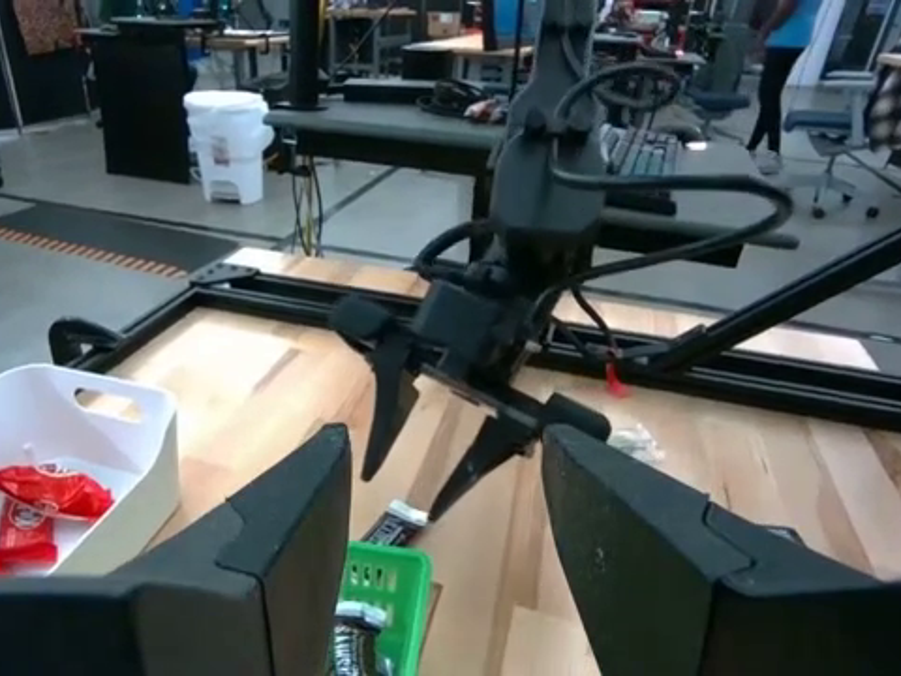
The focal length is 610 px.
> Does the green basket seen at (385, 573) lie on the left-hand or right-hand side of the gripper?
left
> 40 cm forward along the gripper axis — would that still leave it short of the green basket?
no
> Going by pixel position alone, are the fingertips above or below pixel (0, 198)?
below
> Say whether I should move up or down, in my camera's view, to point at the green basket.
down
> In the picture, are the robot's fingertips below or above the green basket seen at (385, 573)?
above
